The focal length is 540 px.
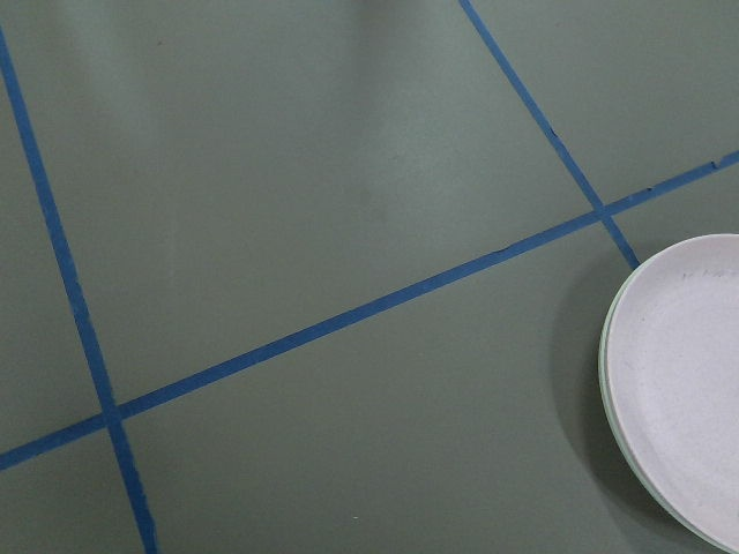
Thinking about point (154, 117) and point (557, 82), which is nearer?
point (154, 117)

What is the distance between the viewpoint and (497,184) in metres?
0.443

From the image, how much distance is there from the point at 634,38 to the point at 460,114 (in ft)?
0.667

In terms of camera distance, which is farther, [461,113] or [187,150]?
[461,113]

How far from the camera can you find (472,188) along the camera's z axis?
439 millimetres

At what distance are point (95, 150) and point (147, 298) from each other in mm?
131

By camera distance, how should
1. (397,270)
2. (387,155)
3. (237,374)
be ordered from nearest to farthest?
(237,374)
(397,270)
(387,155)

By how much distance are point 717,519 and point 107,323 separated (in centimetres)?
43.5

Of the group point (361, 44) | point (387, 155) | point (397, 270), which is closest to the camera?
point (397, 270)

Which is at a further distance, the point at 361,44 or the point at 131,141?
the point at 361,44

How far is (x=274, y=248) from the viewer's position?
1.326 feet

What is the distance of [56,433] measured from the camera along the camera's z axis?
1.138 ft

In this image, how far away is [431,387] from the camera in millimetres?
382

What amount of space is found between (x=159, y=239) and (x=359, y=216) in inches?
5.92

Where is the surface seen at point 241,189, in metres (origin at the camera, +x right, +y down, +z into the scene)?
(-0.100, -0.070, 0.418)

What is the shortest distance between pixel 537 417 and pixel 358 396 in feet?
0.421

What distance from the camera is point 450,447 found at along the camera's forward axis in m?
0.369

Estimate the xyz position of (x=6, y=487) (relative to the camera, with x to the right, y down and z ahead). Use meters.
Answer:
(-0.228, 0.130, 0.334)

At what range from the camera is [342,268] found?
1.327 ft

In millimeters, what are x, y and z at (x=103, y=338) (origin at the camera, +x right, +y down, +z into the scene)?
(-184, 40, 370)

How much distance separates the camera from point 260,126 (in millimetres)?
439

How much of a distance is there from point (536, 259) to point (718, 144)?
217mm

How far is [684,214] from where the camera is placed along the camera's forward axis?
45.2 centimetres
